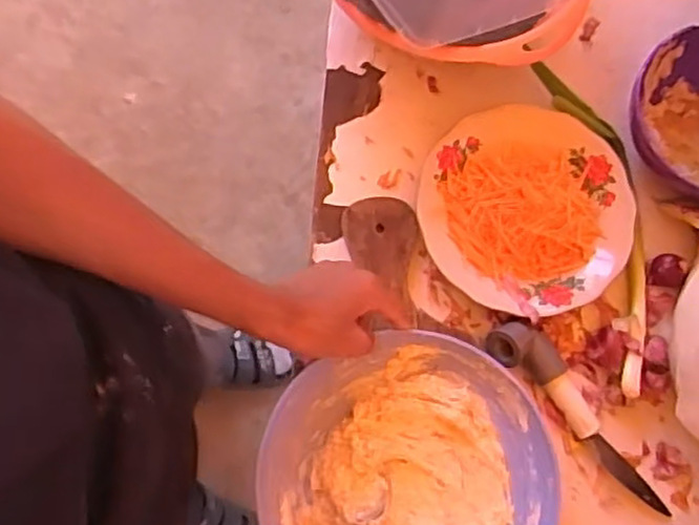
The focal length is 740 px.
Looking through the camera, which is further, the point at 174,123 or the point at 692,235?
the point at 174,123

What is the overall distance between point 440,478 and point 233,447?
2.441 feet

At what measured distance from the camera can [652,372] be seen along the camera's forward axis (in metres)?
0.603

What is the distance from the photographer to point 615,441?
2.006 ft

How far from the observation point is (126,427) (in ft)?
1.239

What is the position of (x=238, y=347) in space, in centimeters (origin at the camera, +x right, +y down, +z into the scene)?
(-18.9, 14.4, 126.6)

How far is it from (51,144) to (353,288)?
232 millimetres

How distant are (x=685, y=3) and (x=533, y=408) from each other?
1.325 feet

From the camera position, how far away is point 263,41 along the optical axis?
1483 mm

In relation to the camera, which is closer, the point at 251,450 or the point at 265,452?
the point at 265,452

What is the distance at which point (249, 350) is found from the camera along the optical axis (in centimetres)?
126.5

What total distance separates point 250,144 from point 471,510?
0.962 meters

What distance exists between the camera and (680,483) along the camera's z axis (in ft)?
1.986

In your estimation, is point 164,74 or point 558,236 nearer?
point 558,236

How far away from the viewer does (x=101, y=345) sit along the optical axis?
1.235 feet

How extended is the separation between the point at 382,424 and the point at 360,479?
0.149 feet

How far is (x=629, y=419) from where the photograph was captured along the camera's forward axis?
2.023 feet

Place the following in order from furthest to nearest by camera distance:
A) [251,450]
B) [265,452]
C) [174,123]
1. [174,123]
2. [251,450]
3. [265,452]

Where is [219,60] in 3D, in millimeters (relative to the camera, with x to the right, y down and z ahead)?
(-256, -399, 1464)

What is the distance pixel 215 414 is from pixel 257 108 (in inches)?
23.12

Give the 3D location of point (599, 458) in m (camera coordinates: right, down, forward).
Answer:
(0.205, 0.160, 0.607)

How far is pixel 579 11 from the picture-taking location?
1.973ft

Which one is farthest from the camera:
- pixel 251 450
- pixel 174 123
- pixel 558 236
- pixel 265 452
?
pixel 174 123
